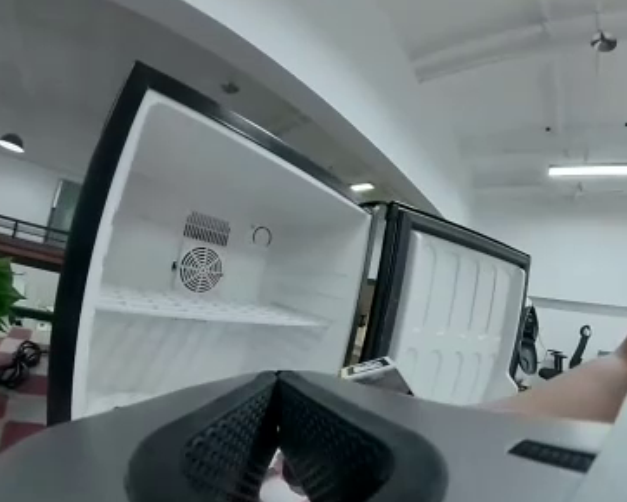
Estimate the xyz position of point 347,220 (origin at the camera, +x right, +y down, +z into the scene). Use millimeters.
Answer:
(58, -52, 449)

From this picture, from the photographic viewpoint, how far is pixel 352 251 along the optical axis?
0.446 metres

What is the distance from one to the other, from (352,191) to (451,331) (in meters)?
0.316

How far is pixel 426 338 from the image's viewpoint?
0.438 meters

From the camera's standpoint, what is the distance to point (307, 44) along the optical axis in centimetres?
138.5

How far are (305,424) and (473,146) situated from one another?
4461 millimetres

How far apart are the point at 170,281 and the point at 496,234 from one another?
199.58 inches

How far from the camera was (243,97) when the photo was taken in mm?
2679

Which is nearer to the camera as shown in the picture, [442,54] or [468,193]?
[442,54]

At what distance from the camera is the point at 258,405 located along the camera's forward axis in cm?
9.1

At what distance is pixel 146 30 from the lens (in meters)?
1.630

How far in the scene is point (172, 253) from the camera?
397mm

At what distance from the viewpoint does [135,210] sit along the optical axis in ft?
1.136

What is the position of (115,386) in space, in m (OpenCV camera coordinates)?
(-0.318, 0.229, 0.330)

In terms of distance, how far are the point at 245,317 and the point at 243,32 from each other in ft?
4.617

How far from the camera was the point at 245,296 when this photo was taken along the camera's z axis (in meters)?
0.515

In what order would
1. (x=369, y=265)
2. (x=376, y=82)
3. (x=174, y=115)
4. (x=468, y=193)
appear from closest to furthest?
(x=174, y=115)
(x=369, y=265)
(x=376, y=82)
(x=468, y=193)

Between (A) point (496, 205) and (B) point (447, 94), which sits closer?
(B) point (447, 94)

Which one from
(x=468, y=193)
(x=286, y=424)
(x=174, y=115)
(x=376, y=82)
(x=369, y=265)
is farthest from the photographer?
(x=468, y=193)

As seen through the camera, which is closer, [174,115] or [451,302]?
[174,115]

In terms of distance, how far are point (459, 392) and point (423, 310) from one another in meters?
0.217

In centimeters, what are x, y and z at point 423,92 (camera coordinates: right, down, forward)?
(130.8, -180.7, 268.6)

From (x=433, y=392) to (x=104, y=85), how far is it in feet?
13.013
